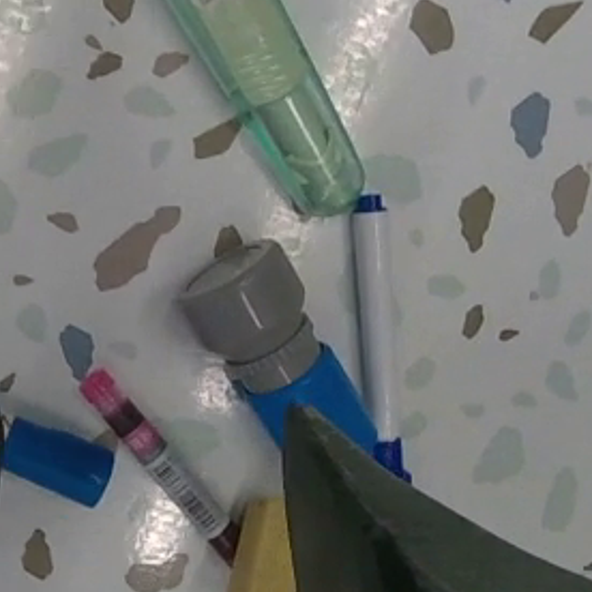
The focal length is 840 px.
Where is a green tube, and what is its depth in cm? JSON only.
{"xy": [258, 65], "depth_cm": 22.2}
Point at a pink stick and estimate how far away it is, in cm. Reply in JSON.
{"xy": [155, 451], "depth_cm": 23.6}
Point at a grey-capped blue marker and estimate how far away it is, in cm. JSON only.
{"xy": [271, 327], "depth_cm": 21.7}
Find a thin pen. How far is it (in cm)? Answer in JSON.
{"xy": [372, 307], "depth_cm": 24.5}
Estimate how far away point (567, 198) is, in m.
0.253
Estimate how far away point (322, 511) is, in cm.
11.0
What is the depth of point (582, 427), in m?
0.264
